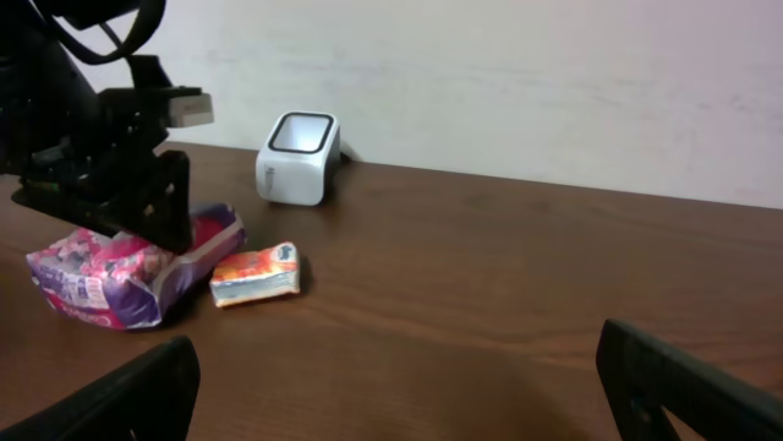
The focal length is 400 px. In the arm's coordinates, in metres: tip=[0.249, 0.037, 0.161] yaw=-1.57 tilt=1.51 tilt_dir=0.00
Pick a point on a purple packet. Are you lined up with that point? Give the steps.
Purple packet: at (110, 282)
Spot straight below the gripper: below the picture
Gap right in the picture ≈ -0.198 m
Gap up in the picture ≈ 0.162 m
Picture right, in the arm's axes = (cos(yaw), sin(yaw)) = (cos(-1.57), sin(-1.57)) = (0.001, -1.000)
Picture up, in the arm's axes = (-sin(yaw), cos(yaw)) = (1.000, 0.001)
Move = gap right · picture right + gap up · picture up = -0.198 · (0.001, -1.000) + 0.162 · (1.000, 0.001) = (0.162, 0.198) m
New position = tip + move = (0.249, 0.037) + (0.162, 0.198) = (0.411, 0.235) m
Distance to move = √(0.162² + 0.198²) = 0.256 m
Lined up (within 0.02 m)? 0.256 ≥ 0.02, so no
